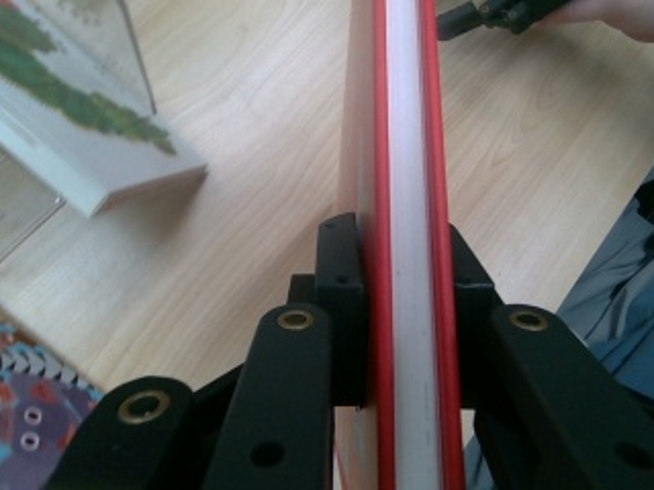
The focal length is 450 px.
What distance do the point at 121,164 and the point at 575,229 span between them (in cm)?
37.3

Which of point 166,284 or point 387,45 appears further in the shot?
point 166,284

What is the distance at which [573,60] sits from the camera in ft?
1.366

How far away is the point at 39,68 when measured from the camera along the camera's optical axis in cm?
22.7

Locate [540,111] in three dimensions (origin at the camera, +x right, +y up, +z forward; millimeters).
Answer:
(196, 123, 401)

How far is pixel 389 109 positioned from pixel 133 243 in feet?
0.878

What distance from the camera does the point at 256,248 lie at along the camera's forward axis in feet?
1.072

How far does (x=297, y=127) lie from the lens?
34.4 centimetres

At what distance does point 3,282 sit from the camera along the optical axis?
0.938 ft

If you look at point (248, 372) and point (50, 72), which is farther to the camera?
point (50, 72)

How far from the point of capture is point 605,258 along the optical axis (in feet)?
1.406

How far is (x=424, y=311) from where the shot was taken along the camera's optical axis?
74mm

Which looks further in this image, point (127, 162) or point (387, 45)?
point (127, 162)

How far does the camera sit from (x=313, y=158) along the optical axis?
0.345 m

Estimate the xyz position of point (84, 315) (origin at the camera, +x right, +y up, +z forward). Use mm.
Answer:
(-159, -47, 295)

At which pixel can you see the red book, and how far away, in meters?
(407, 154), 0.081 meters

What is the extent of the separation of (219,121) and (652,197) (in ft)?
1.450

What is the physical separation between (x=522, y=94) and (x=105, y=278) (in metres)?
0.376
